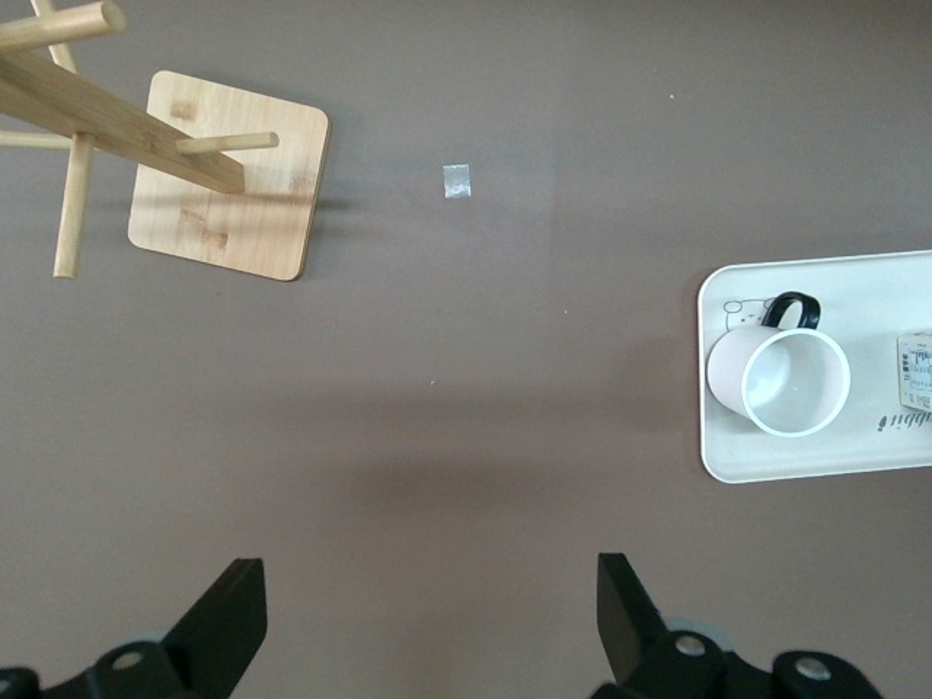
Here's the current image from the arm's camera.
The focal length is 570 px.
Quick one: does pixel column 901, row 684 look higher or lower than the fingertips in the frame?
lower

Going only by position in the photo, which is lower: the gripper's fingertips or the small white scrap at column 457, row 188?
the gripper's fingertips

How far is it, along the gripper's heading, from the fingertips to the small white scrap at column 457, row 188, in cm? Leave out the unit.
38.6

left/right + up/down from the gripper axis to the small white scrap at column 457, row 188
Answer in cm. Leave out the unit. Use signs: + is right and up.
[-0.2, 18.7]

